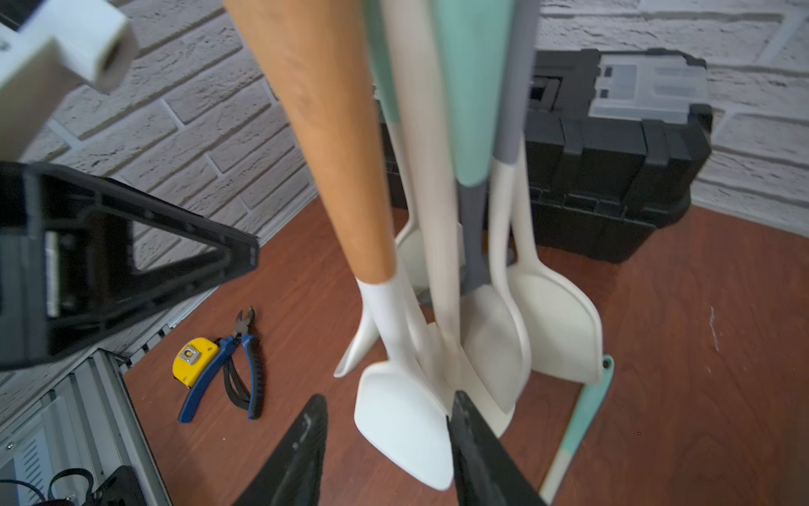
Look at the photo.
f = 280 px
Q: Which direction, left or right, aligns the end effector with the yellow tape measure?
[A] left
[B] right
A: [A]
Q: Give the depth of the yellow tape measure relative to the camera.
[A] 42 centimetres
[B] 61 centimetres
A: [A]
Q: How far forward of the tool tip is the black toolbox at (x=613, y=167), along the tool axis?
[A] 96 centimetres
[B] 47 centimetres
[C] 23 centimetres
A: [C]
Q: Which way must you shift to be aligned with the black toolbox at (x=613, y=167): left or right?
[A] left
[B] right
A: [B]
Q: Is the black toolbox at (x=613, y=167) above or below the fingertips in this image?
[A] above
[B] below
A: [A]
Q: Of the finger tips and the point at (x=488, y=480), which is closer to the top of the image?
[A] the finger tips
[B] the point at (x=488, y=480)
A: [A]
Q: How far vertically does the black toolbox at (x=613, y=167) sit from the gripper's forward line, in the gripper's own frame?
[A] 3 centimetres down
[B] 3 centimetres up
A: [B]
